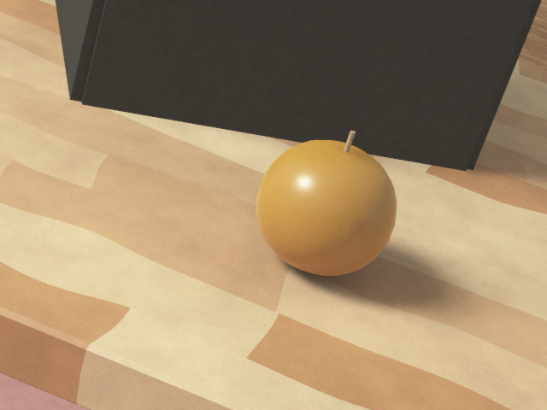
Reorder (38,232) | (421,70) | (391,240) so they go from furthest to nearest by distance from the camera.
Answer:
(421,70) > (391,240) > (38,232)

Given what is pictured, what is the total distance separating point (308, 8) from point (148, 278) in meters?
0.210

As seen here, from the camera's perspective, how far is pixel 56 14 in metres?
0.786

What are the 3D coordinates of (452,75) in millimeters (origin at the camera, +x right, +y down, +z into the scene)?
(104, -75, 715)

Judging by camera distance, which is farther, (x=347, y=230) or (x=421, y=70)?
(x=421, y=70)

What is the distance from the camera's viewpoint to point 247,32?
675mm

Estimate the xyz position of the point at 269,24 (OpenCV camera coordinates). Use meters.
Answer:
(-0.002, -0.099, 0.675)

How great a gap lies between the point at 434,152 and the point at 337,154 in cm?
19.1

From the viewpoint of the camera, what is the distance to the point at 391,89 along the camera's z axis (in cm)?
71.2

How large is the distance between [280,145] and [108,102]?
0.102m

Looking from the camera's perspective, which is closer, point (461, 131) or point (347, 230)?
point (347, 230)

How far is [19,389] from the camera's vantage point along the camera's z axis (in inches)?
75.66

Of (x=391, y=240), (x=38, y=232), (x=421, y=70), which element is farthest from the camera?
(x=421, y=70)

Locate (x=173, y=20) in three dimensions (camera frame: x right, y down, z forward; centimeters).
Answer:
(-5.4, -10.0, 66.3)

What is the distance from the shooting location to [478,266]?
640 mm

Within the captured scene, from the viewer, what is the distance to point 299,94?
0.701 meters

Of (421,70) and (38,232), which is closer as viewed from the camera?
(38,232)

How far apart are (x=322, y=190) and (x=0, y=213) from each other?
14.5 centimetres

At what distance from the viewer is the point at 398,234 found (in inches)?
25.48

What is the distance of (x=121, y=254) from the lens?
54.9 centimetres

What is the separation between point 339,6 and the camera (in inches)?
26.72

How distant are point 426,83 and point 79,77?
20.0 centimetres

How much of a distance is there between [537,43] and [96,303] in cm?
255.7
